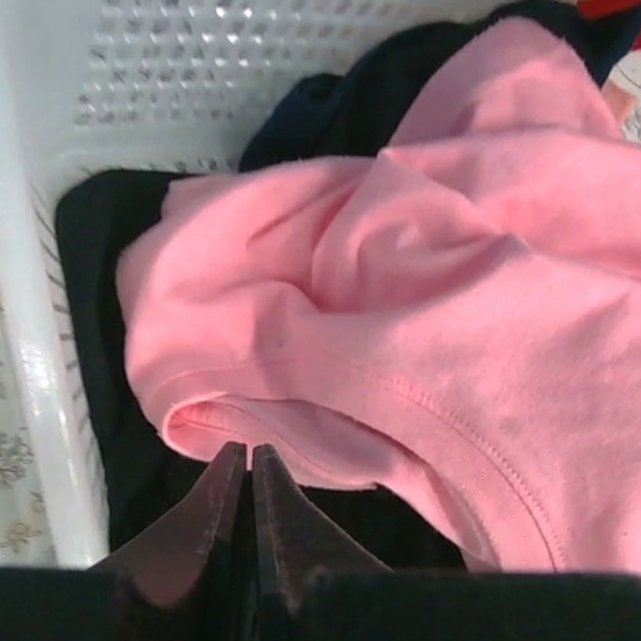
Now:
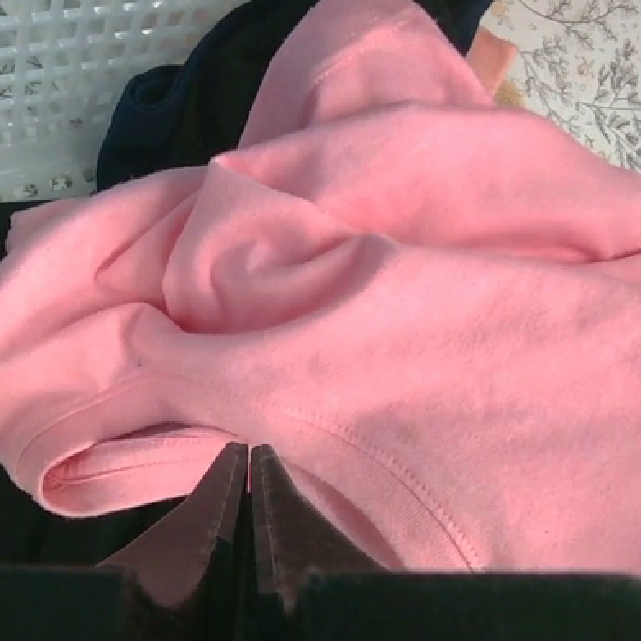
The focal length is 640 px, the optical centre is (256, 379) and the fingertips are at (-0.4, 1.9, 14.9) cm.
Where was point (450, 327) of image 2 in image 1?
[562, 325]
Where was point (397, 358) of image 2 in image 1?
[511, 346]
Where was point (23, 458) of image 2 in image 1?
[156, 396]
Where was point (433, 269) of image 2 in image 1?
[559, 272]
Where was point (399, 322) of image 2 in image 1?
[519, 313]
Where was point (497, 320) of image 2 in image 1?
[606, 327]
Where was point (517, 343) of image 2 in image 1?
[621, 350]
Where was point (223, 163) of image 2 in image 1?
[391, 154]
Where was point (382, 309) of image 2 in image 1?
[506, 299]
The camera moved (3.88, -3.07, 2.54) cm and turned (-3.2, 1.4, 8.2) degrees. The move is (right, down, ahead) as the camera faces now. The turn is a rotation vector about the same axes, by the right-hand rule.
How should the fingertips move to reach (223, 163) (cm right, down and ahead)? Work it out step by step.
Match in image 1: (391, 154)
Lens distortion: small
With the camera's turn undone = (391, 154) rotated by (3.2, -1.4, -8.2) degrees = (341, 98)
Shift in x = 341 - 223 = 118 px
Pixels from centre = 341 - 256 = 85 px
Depth = (focal length * move right - pixels from centre * move ahead) / shift = (640 * 3.88 - 85 * 2.54) / 118 = (2483.2 - 215.9) / 118 = 2267.3 / 118 = 19.2 cm
Right of the camera = (x - centre x) * depth / focal length = (223 - 256) * 19.2 / 640 = -1.0 cm
Down from the camera = (y - centre y) * depth / focal length = (163 - 379) * 19.2 / 640 = -6.5 cm
From the fingertips = (right, down, depth) - fingertips = (-1.0, -6.5, 19.2) - (-0.4, 1.9, 14.9) = (-0.6, -8.4, 4.3) cm
If I closed now, would that point be between the fingertips? no
